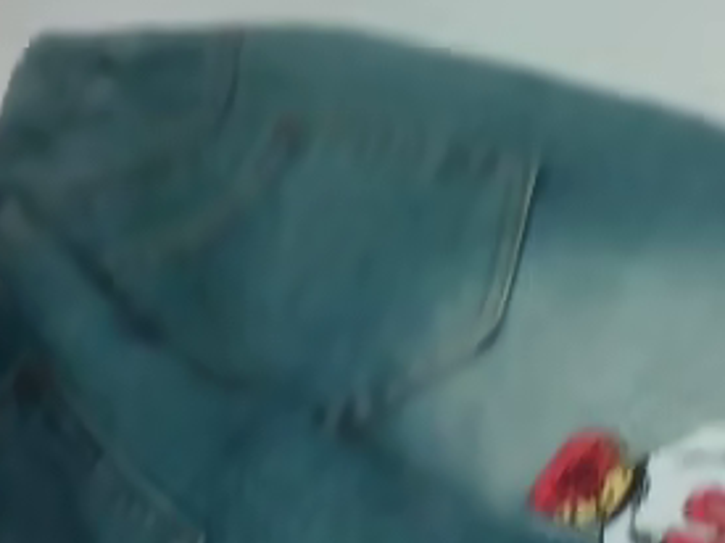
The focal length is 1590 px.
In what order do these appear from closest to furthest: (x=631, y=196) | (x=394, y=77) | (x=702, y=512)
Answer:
(x=702, y=512) → (x=631, y=196) → (x=394, y=77)

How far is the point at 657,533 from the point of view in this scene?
353 mm

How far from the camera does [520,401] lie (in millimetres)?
404

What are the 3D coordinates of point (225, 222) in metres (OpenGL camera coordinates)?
(-0.044, 0.016, -0.518)

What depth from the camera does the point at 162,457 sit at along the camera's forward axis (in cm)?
44.7

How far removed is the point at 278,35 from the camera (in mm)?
589

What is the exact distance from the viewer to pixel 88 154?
0.581m

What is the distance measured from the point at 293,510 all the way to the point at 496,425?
56 mm

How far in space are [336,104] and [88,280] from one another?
103mm

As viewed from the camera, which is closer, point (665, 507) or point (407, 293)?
point (665, 507)

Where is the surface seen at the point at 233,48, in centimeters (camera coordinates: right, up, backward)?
(-4.8, 8.3, -59.6)

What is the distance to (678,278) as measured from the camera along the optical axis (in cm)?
40.7

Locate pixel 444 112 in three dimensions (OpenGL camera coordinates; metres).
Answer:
(0.026, 0.051, -0.510)

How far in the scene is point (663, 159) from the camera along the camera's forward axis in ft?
1.446

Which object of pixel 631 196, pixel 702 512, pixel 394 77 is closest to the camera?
pixel 702 512

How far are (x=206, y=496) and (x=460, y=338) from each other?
0.261 feet

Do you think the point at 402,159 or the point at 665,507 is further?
the point at 402,159

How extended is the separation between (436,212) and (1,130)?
224 millimetres

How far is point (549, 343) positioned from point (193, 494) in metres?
0.104

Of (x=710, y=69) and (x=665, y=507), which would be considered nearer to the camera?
(x=665, y=507)

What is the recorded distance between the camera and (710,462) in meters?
0.360

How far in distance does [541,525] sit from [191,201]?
20.8cm

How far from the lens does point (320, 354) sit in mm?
452
